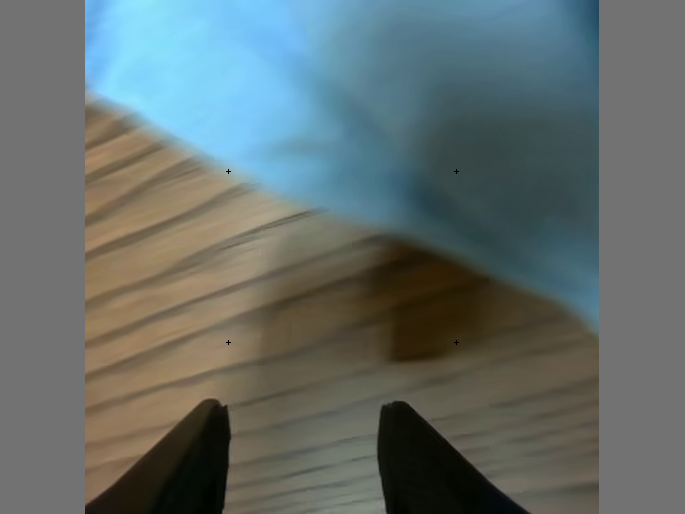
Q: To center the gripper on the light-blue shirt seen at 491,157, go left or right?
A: Right
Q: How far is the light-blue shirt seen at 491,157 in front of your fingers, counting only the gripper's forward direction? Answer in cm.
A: 2.6 centimeters
